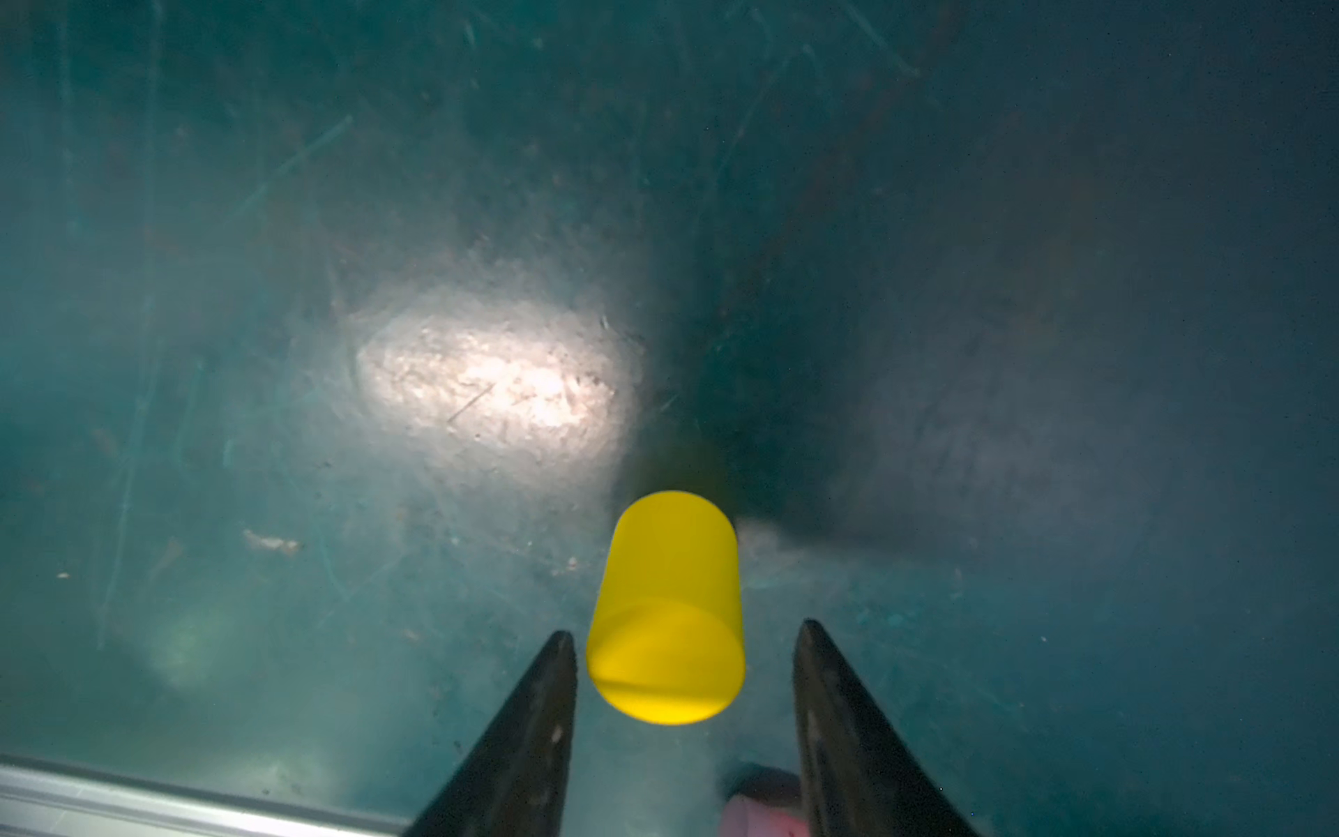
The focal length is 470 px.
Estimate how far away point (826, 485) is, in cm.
10.6
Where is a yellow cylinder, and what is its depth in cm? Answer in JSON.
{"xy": [667, 626], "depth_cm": 8.2}
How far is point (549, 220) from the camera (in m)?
0.089
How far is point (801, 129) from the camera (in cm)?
8.0
